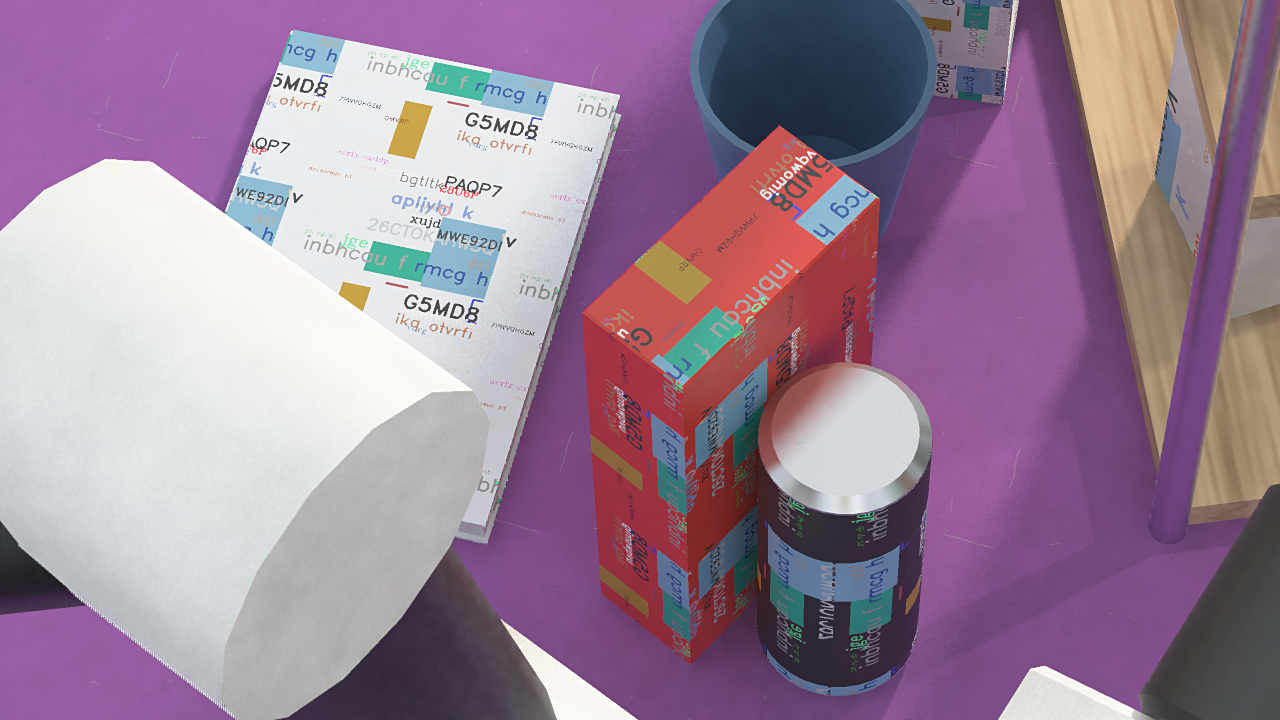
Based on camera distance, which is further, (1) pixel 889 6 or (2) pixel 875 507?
(1) pixel 889 6

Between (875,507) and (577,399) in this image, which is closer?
(875,507)

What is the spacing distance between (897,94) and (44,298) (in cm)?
58.8

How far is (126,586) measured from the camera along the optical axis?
2.762 ft

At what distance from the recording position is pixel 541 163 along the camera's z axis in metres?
1.417

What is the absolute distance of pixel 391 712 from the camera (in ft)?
3.205

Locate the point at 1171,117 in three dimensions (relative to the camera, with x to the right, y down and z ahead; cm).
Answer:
(18.1, -8.2, 136.9)

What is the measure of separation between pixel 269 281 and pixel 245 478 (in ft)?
0.168

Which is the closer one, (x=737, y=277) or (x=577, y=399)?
(x=737, y=277)

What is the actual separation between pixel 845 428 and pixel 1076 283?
20.8 cm

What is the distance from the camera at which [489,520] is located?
1.358m

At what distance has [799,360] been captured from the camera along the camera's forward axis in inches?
48.67

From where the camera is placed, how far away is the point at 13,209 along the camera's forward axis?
142.8 centimetres

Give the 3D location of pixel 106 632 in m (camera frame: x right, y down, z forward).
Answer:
(-0.178, 0.091, 1.342)

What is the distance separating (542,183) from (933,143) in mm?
141

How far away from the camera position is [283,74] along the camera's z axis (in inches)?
56.65

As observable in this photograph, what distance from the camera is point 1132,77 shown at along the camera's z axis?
143.1cm
